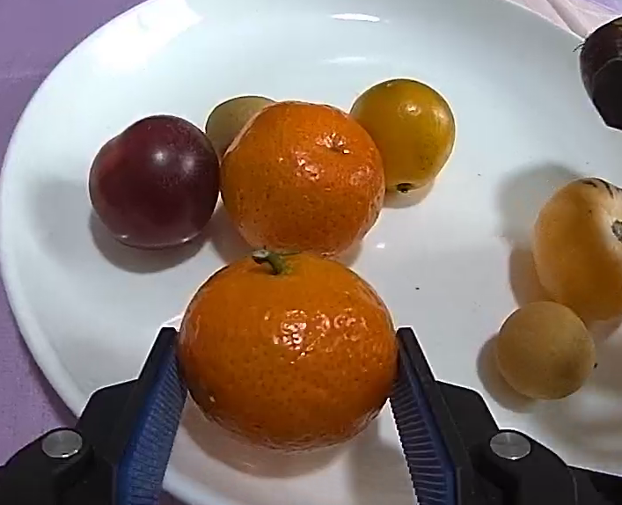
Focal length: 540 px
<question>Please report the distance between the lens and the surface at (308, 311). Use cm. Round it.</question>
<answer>about 10 centimetres</answer>
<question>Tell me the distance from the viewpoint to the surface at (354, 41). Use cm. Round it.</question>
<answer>about 25 centimetres</answer>
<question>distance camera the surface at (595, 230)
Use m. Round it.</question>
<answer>about 0.15 metres</answer>
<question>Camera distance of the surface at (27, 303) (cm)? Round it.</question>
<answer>about 12 centimetres</answer>
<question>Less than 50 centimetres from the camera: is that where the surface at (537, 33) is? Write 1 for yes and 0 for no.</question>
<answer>1</answer>
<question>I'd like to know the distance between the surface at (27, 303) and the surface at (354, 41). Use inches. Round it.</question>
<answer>about 8 inches</answer>
